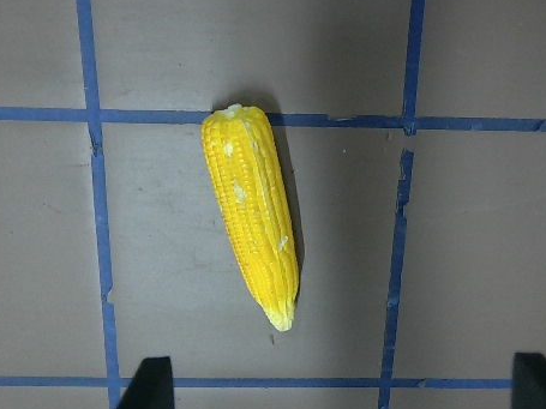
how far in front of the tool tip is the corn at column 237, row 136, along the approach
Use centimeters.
Roughly 22.0 cm.
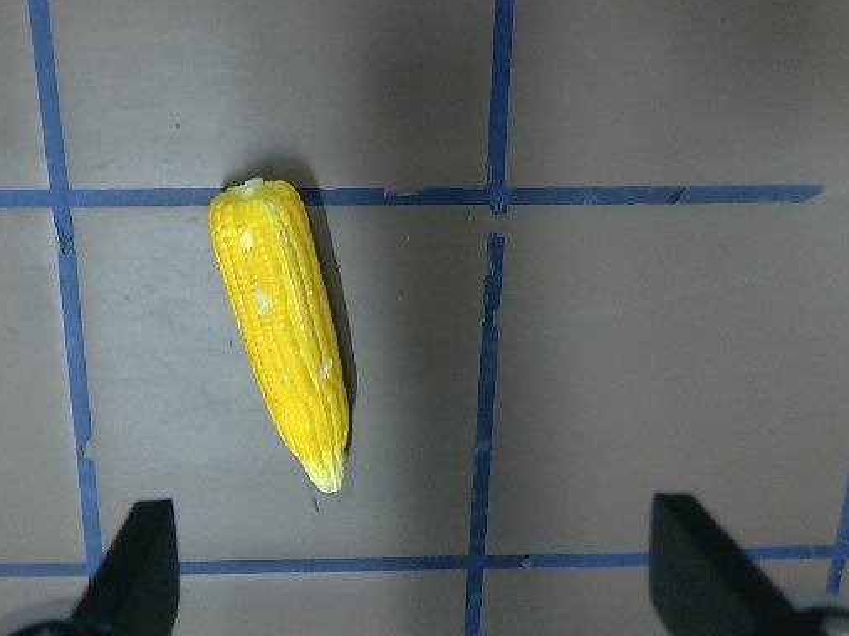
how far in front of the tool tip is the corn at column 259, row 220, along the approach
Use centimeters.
Roughly 22.2 cm.
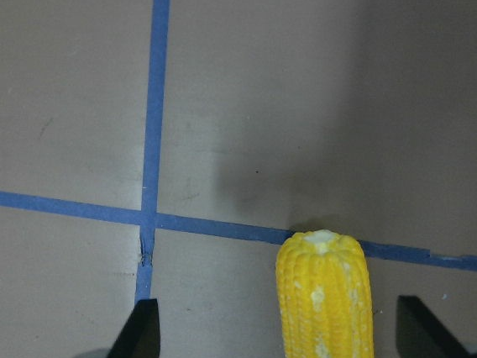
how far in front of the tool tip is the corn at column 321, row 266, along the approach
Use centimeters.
Roughly 3.6 cm.
